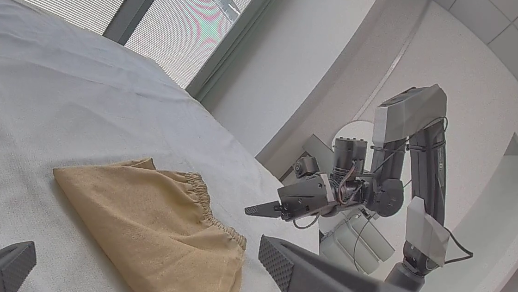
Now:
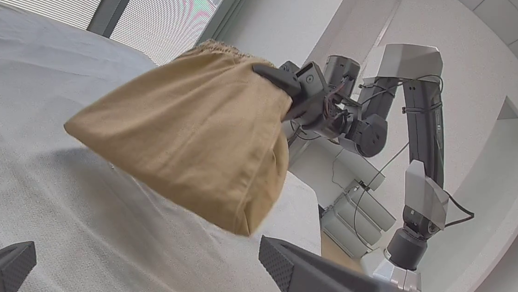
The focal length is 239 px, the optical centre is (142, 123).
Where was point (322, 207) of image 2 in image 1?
[322, 233]
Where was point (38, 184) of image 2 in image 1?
[46, 193]
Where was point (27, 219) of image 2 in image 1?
[33, 229]
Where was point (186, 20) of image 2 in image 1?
[202, 33]
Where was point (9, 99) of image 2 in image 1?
[22, 102]
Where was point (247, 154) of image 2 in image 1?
moved
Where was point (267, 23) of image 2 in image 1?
[281, 43]
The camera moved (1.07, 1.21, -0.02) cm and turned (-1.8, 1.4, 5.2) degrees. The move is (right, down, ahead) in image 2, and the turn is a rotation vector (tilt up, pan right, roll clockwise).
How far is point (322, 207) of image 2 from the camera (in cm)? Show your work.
Same point in image 1: (322, 233)
Lens distortion: too large to triangulate
Depth ≈ 214.4 cm
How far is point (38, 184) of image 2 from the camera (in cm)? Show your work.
Same point in image 1: (46, 193)
Lens distortion: too large to triangulate
Depth ≈ 26.3 cm
